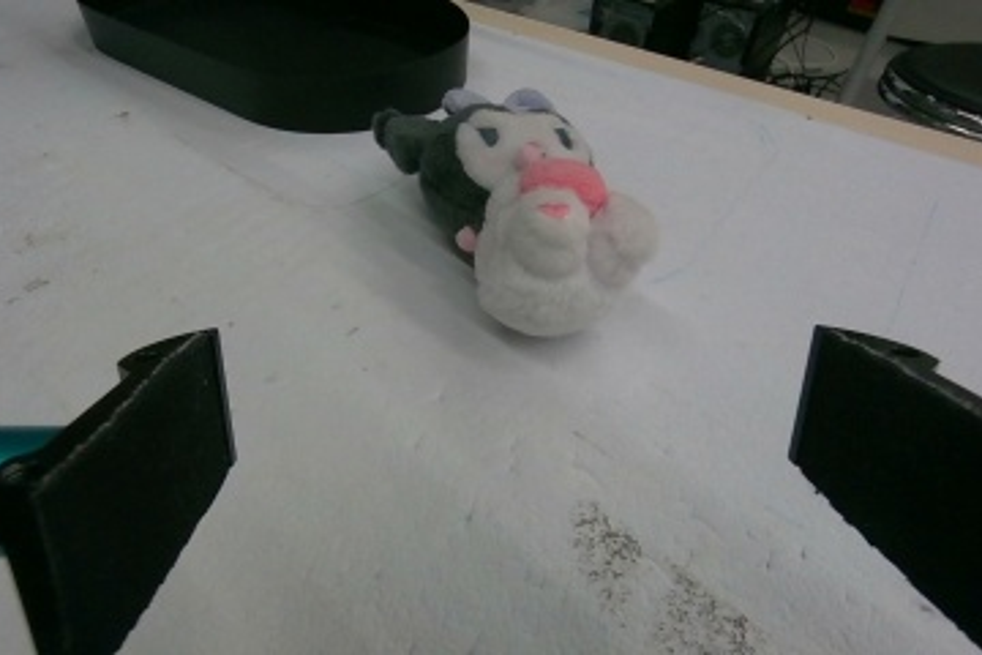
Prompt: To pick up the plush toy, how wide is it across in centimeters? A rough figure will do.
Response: Approx. 6 centimetres

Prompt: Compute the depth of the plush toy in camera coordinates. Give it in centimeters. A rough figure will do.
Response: Approx. 16 centimetres

